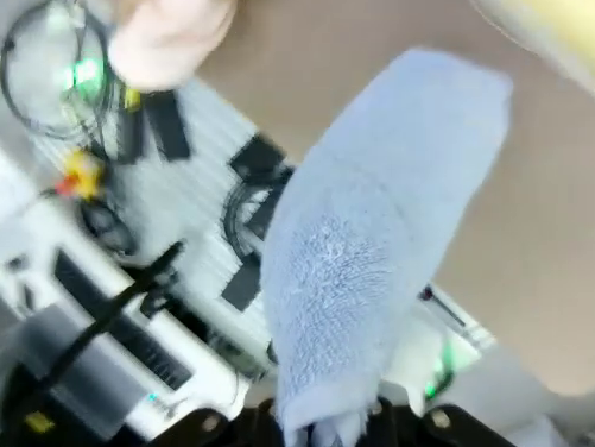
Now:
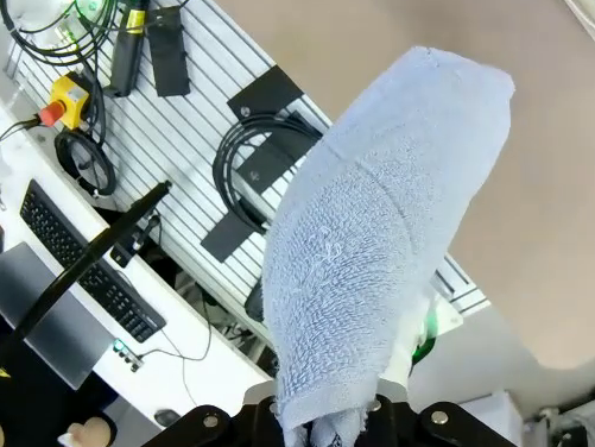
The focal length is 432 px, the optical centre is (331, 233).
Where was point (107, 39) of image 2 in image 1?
[109, 117]
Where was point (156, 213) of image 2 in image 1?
[175, 270]
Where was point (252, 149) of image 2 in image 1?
[257, 205]
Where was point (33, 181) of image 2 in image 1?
[58, 246]
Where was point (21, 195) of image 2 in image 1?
[48, 260]
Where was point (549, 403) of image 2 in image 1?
[591, 424]
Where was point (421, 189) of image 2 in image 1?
moved
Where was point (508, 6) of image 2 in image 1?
[459, 44]
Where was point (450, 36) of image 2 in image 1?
hidden
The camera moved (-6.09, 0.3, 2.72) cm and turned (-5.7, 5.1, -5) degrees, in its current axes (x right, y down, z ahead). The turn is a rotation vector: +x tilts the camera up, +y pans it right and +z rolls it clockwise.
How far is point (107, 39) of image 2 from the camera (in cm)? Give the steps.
Same point in image 1: (109, 117)
Lens distortion: too large to triangulate
Estimated depth ≈ 62.1 cm
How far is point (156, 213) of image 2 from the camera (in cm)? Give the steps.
Same point in image 1: (175, 270)
Lens distortion: too large to triangulate
Estimated depth ≈ 75.7 cm
